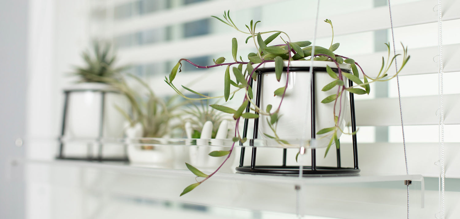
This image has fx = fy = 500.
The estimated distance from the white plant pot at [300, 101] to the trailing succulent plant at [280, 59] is 4.4 cm.
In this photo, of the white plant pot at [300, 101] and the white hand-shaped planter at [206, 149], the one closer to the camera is the white plant pot.
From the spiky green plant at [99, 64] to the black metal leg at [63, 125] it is 10.6 cm.
